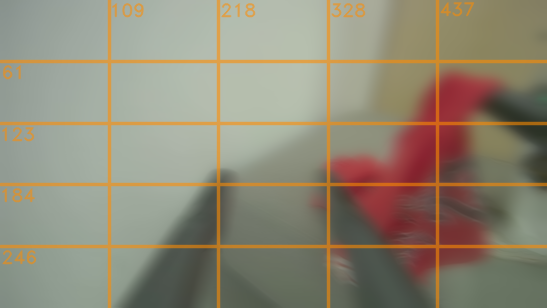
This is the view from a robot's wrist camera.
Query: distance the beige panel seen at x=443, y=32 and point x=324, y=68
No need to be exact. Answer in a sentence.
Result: I'd say 116 cm.
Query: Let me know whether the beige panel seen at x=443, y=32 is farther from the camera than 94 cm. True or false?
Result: true
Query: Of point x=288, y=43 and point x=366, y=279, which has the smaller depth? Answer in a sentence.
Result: That would be point x=366, y=279.
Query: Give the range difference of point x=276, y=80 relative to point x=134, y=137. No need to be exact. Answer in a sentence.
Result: It's 29 cm farther away.
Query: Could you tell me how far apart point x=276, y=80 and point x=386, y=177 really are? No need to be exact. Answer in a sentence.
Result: It comes to 61 cm.
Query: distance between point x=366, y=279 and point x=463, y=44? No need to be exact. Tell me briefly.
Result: About 202 cm.
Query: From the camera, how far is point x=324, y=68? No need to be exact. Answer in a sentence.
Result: That's 98 cm.
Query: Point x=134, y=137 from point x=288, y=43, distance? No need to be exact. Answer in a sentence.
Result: I get 54 cm.
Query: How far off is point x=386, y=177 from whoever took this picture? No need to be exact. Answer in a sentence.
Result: I'd say 19 cm.
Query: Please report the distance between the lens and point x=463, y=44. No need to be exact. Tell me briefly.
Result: Somewhere near 141 cm.
